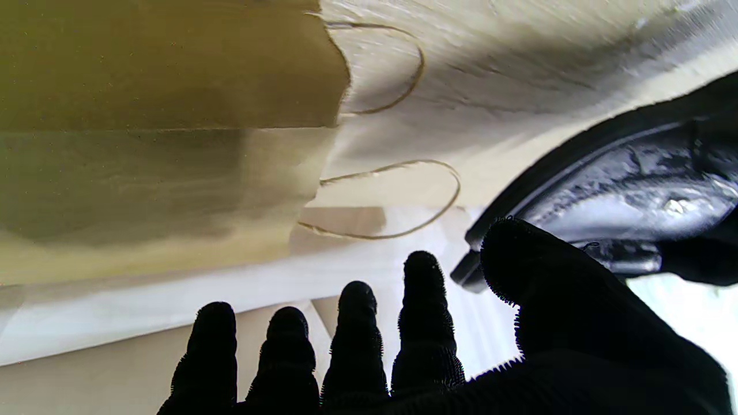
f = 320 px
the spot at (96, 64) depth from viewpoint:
7.9 cm
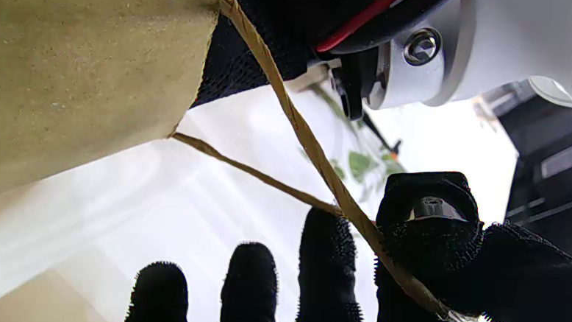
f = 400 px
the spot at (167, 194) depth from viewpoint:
60.5 cm
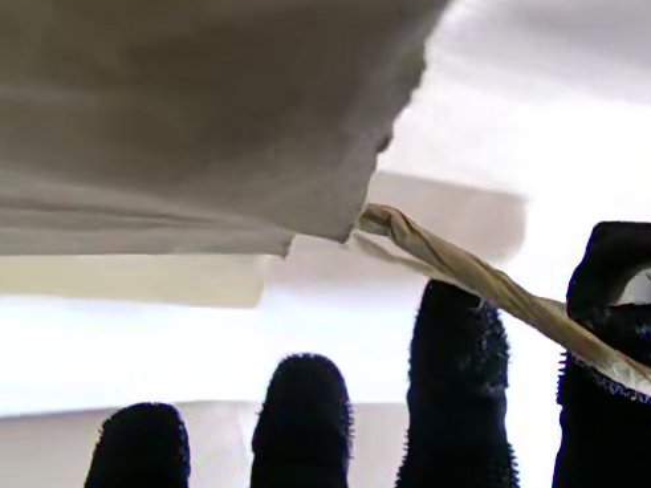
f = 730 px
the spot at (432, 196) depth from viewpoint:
48.6 cm
